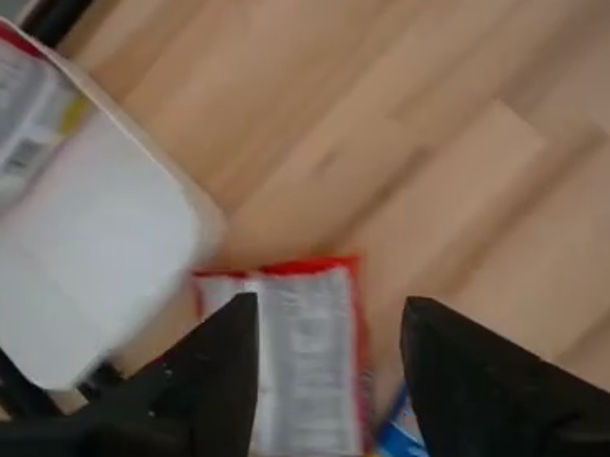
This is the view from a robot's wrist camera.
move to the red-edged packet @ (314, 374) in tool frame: Right 0.2 inches, down 5.3 inches, forward 6.8 inches
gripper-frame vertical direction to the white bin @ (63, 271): Down
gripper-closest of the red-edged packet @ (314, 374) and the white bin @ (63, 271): The red-edged packet
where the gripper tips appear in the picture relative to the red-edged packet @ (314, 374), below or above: Above
